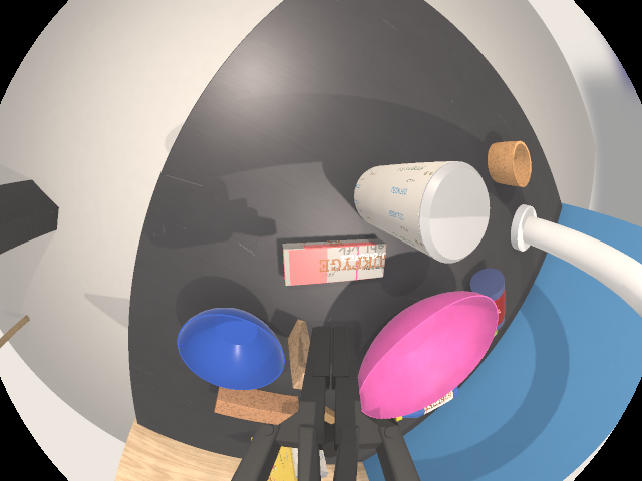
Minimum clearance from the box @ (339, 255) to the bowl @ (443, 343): 5 cm
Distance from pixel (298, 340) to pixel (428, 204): 19 cm
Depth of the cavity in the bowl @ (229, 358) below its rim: 5 cm
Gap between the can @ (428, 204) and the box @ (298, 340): 14 cm
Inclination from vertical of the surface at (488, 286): 0 degrees
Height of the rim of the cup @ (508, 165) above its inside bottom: 5 cm
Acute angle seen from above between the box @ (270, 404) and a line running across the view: 25 degrees
